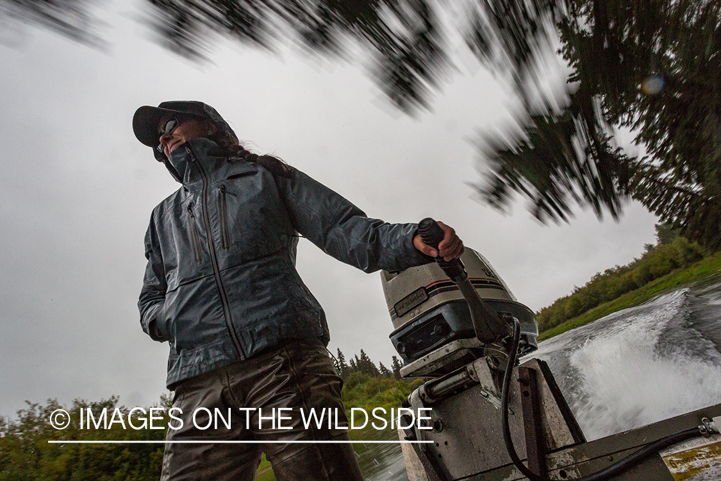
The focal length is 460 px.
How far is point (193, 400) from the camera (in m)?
1.08
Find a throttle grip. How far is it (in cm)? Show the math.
Pixel: (433, 242)
Edge pixels: (422, 220), (460, 279)
Apparent span = sqrt((460 - 422)^2 + (279 - 220)^2) = 70 px
Actual span ≈ 15.7 cm
Distance from the camera = focal length * actual span / apparent span = 460 * 15.7 / 70 = 103.2 cm
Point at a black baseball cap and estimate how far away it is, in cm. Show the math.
Pixel: (172, 108)
Edge pixels: (132, 123), (218, 113)
Apparent span = sqrt((218 - 132)^2 + (123 - 113)^2) = 87 px
Actual span ≈ 28.3 cm
Distance from the camera = focal length * actual span / apparent span = 460 * 28.3 / 87 = 149.6 cm
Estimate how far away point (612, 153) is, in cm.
113.3
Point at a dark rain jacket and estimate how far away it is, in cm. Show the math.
Pixel: (247, 257)
Edge pixels: (138, 303), (415, 225)
Apparent span = sqrt((415 - 138)^2 + (303 - 225)^2) = 288 px
Actual span ≈ 75.5 cm
Distance from the camera = focal length * actual span / apparent span = 460 * 75.5 / 288 = 120.6 cm
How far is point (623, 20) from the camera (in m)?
0.95
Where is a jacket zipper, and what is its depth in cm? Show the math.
Pixel: (215, 261)
Edge pixels: (188, 147), (240, 358)
Apparent span = sqrt((240 - 188)^2 + (358 - 147)^2) = 217 px
Actual span ≈ 53.8 cm
Distance from the camera = focal length * actual span / apparent span = 460 * 53.8 / 217 = 114.0 cm
